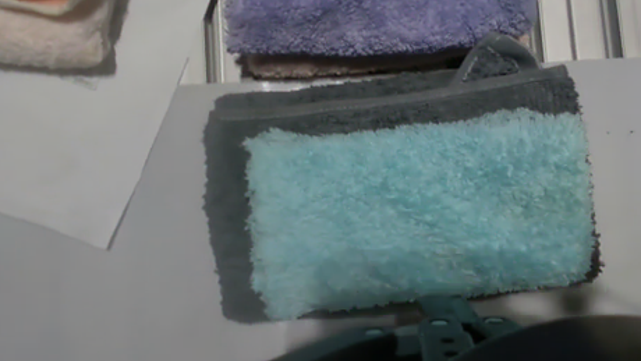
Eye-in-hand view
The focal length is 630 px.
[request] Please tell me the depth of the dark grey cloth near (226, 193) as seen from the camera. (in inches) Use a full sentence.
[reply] The dark grey cloth near (226, 193) is at a depth of 11.6 inches.
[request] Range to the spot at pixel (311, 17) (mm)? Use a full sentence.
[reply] The distance between the lens and the spot at pixel (311, 17) is 301 millimetres.
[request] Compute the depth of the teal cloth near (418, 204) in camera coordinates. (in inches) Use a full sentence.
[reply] The teal cloth near (418, 204) sits 10.6 inches from the camera.
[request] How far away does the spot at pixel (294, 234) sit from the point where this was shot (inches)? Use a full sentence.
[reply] The camera sees the spot at pixel (294, 234) at a depth of 10.7 inches.
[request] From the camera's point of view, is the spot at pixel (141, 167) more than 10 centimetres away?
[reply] yep
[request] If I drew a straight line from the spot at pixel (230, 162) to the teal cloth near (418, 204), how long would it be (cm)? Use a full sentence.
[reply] The distance from the spot at pixel (230, 162) to the teal cloth near (418, 204) is 8.8 centimetres.
